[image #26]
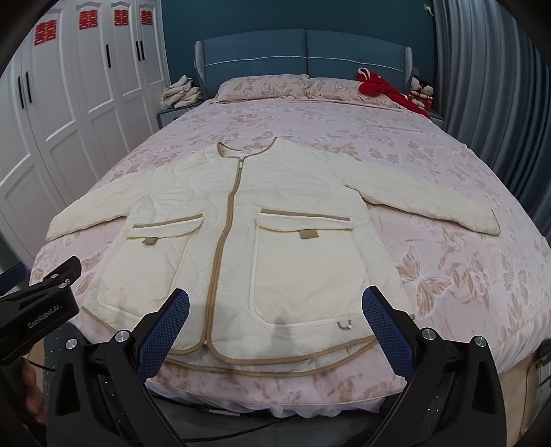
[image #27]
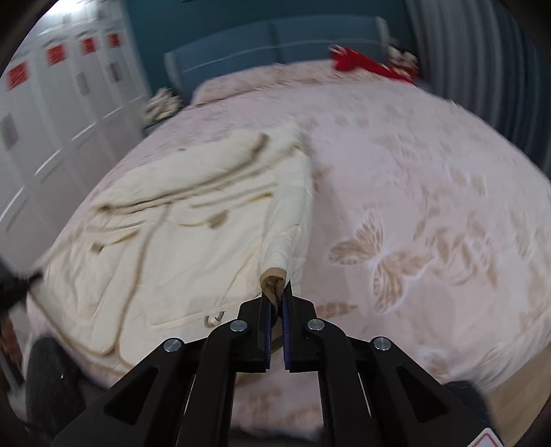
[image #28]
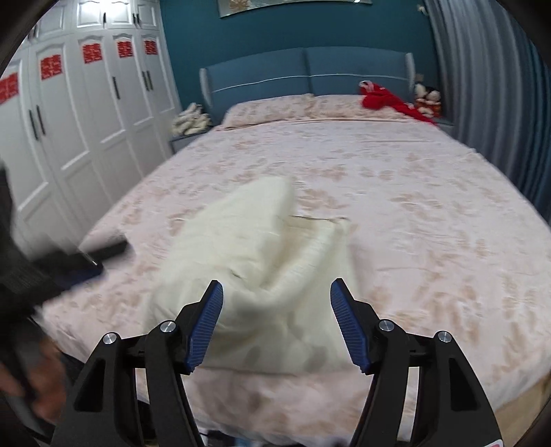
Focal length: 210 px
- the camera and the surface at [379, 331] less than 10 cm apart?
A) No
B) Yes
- B)
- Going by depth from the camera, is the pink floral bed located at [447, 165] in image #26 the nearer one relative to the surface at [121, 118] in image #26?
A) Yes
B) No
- A)
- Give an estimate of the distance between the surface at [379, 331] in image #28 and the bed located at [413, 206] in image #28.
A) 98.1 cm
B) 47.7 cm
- B)
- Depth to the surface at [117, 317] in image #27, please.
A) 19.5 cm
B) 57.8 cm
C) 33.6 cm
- A)
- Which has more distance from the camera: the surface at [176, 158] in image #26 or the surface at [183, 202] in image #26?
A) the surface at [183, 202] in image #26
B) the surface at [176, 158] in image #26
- B)
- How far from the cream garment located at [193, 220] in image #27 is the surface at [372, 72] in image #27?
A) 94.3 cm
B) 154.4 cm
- B)
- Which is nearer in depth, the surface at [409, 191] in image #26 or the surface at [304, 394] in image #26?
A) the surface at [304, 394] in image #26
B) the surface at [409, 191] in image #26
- A)
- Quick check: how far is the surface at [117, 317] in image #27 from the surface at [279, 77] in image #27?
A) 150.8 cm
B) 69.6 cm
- A)
